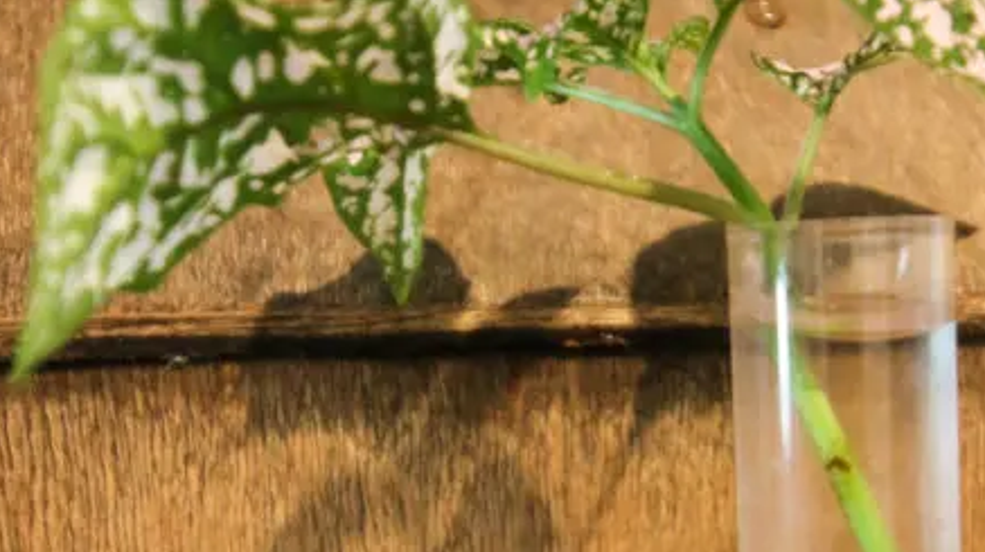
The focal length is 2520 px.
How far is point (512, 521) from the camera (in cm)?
27.5
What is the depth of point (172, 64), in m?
0.191
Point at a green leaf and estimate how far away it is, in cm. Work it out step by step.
Location: (228, 118)
Edge pixels: (39, 197), (472, 16)
Span in the image = √((472 - 39)² + (197 - 16)²) = 469 px
Actual span ≈ 3.6 cm
Distance from the camera = focal length · actual span / span in the image = 2520 · 3.6 / 469 = 19.3 cm
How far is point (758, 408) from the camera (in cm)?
23.9
